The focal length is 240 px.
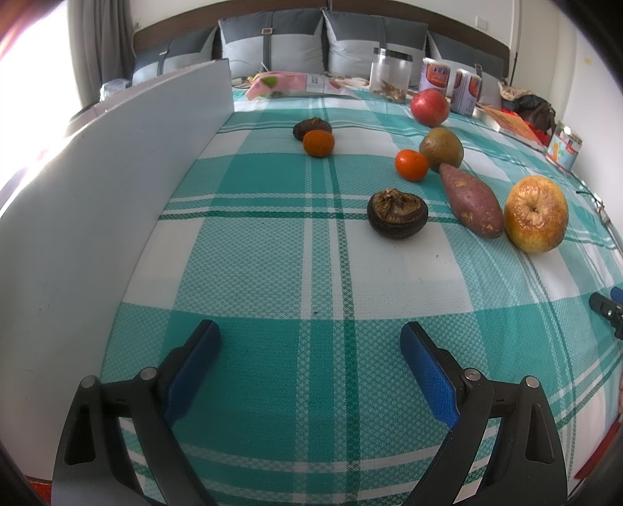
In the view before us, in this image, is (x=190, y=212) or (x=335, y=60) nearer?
(x=190, y=212)

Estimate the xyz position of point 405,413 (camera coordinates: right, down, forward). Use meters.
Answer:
(0.045, 0.072, 0.087)

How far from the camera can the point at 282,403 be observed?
9.3cm

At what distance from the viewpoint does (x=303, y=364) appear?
0.343ft

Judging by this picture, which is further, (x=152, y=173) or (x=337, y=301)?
(x=152, y=173)

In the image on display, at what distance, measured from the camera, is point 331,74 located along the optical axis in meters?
0.959

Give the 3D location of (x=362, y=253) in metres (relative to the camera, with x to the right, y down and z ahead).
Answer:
(0.033, -0.002, 0.146)

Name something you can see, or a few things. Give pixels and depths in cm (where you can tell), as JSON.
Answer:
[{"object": "red apple", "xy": [429, 106], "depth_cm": 27.9}, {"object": "dark shrivelled fruit", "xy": [396, 213], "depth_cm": 14.2}, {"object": "brown-green fruit", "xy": [440, 149], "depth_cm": 19.2}, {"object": "sweet potato", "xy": [470, 199], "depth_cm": 14.6}, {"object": "tall white board", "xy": [97, 187]}, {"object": "wrinkled yellow fruit", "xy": [536, 213]}]

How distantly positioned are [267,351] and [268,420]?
34mm

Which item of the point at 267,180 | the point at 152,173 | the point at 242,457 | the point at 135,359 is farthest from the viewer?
the point at 267,180

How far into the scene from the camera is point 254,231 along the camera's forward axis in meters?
0.159

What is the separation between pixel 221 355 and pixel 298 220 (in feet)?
0.330

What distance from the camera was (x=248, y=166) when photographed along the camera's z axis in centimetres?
21.3

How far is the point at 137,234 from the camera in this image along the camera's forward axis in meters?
0.141

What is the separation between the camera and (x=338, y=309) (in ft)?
0.404

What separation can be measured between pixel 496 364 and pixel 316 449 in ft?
0.348

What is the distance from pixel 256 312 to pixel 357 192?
123 mm

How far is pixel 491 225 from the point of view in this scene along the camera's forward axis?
13.4 cm
